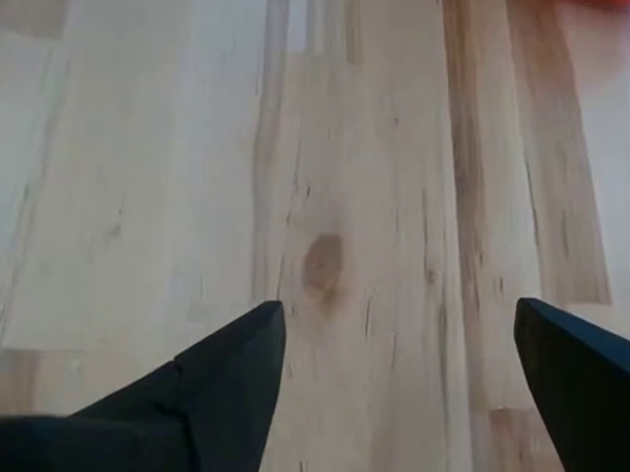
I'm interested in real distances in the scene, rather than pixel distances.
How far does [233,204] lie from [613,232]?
0.661 feet

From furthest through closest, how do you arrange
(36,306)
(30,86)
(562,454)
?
(30,86) → (36,306) → (562,454)

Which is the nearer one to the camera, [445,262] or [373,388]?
[373,388]

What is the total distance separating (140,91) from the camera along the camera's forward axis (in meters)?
0.207

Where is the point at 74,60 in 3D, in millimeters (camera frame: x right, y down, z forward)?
(-100, -74, 206)

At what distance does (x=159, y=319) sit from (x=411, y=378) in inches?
4.06

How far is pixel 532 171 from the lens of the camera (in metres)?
0.237

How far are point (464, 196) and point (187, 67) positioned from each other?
14.4cm

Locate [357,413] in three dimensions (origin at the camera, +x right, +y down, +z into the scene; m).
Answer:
(0.017, 0.071, 0.182)

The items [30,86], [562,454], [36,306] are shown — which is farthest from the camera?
[30,86]

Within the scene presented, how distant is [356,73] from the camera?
0.233 meters

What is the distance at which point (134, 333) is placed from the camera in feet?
0.580

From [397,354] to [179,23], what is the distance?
0.591ft

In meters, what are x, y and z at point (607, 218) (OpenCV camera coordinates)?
(0.163, -0.010, 0.238)

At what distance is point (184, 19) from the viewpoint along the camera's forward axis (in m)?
0.223

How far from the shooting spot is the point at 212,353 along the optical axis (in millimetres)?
78

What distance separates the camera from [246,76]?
0.220 m

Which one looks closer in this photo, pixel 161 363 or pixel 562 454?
pixel 562 454

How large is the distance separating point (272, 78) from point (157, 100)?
53 mm

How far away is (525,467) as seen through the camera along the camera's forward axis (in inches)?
7.37

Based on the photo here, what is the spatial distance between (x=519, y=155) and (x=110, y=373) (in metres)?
0.216

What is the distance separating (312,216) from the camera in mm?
205

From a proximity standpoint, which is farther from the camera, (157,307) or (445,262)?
(445,262)
